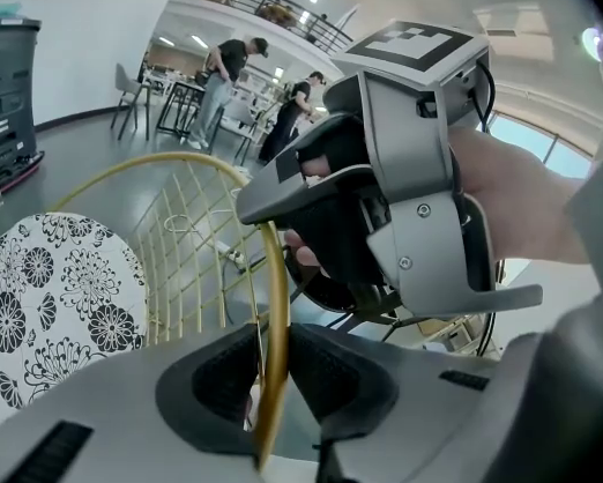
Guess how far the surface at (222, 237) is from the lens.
112.5 centimetres.
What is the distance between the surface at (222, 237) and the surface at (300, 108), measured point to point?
240.7 centimetres.
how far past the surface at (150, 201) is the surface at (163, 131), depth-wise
84.6 centimetres.
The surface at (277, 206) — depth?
11.7 centimetres.
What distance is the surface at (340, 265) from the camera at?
13.0 centimetres.
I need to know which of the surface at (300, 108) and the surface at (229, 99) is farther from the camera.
The surface at (300, 108).
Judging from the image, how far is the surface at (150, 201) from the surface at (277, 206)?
134.1 centimetres.
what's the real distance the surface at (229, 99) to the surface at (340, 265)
270.4 centimetres.
